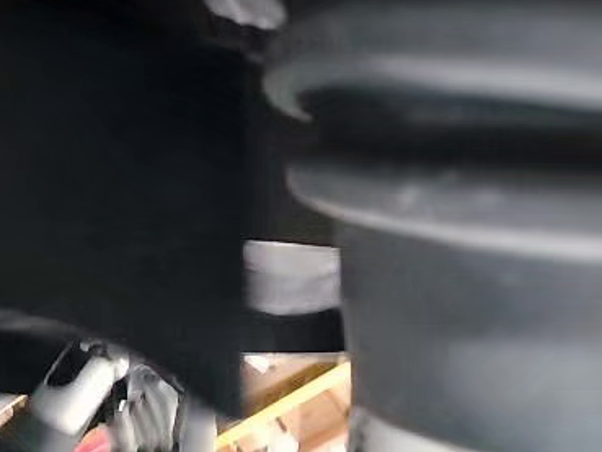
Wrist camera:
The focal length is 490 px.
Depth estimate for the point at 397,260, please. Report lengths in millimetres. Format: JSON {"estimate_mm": 93}
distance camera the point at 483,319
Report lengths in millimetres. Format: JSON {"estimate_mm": 94}
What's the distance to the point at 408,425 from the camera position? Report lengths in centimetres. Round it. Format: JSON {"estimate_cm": 11}
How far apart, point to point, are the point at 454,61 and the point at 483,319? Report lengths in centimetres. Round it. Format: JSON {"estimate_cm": 5}
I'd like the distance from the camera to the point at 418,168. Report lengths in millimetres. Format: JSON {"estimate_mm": 83}
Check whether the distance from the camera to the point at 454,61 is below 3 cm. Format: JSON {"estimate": false}
